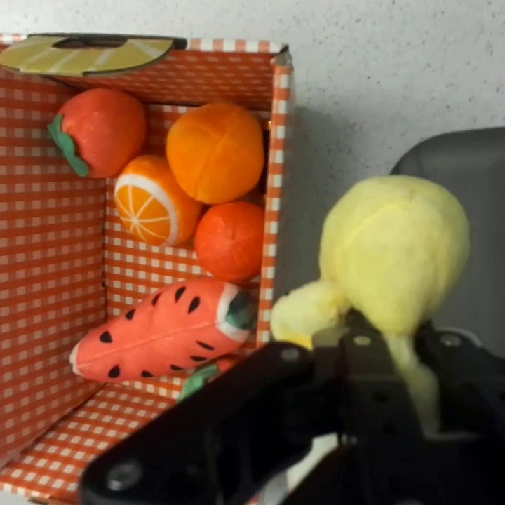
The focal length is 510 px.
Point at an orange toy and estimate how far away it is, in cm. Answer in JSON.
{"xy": [216, 144], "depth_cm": 27.4}
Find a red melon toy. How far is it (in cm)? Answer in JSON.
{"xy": [188, 325], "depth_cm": 29.6}
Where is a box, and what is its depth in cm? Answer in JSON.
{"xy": [60, 271], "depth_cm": 33.6}
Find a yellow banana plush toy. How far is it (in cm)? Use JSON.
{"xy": [393, 236], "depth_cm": 15.3}
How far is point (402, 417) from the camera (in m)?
0.093
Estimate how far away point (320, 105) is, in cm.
31.1
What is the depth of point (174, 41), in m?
0.227
